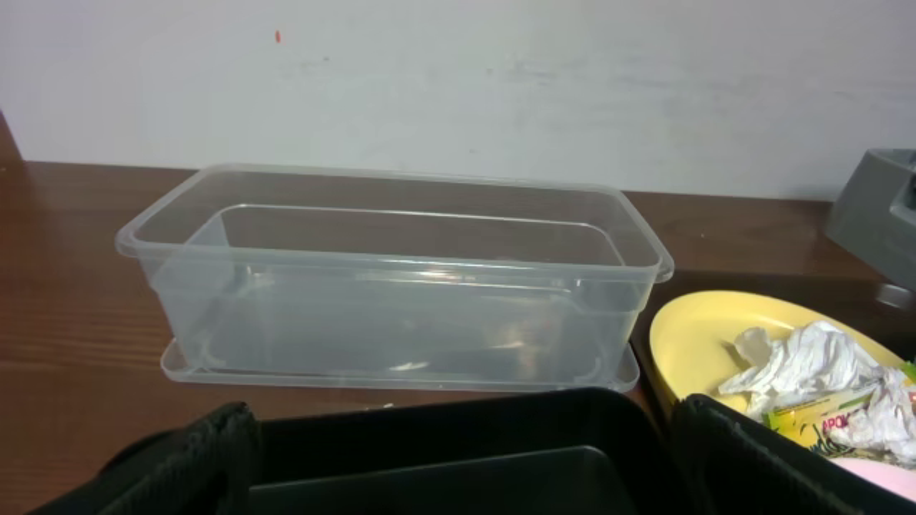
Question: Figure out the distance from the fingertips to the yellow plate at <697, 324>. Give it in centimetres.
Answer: Around 33.4 cm to the yellow plate at <697, 324>.

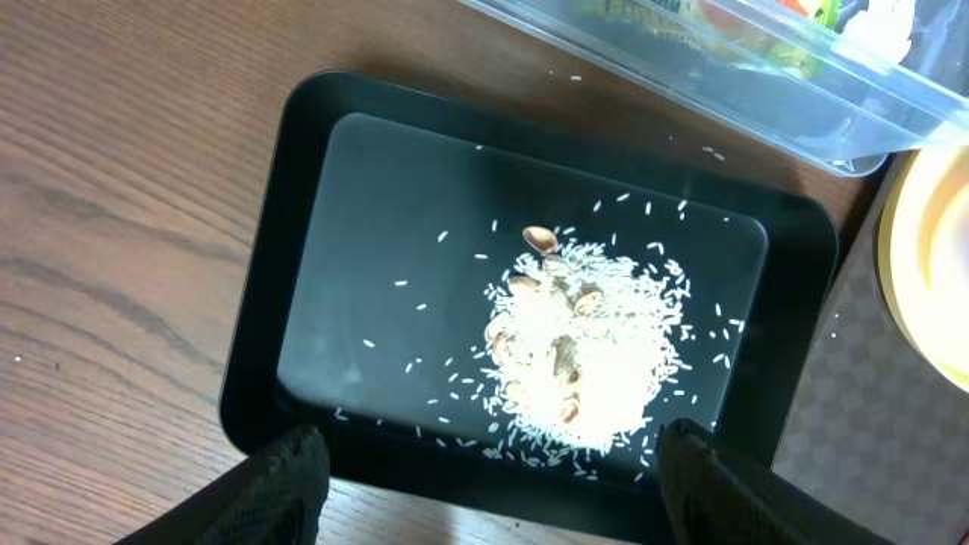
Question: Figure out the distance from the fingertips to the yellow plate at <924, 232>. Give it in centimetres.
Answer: Around 29.6 cm to the yellow plate at <924, 232>.

